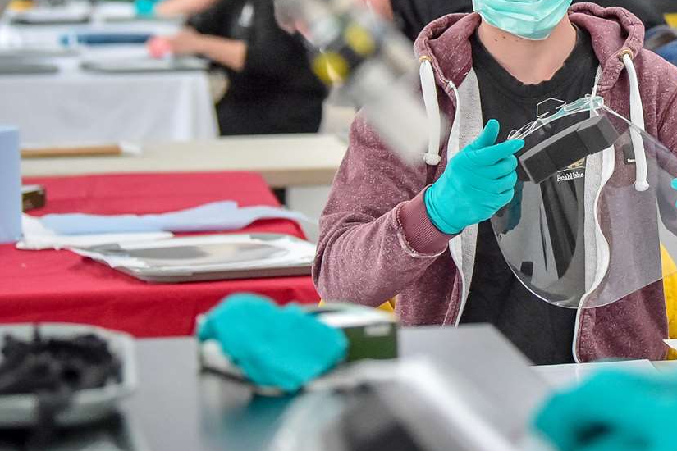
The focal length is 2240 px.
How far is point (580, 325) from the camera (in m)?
3.007
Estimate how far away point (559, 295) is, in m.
2.977
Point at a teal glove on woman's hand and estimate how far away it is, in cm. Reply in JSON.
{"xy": [660, 441], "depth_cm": 196.3}
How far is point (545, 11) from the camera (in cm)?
310.2
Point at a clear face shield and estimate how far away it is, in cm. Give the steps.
Position in the image: (592, 209)
Opposite edges: (569, 102), (614, 300)
Apparent size = √((614 - 569)² + (300 - 102)²) = 203 px
Real size ≈ 26.6 cm
Distance = focal length · real size / apparent size = 2240 · 26.6 / 203 = 293.5 cm
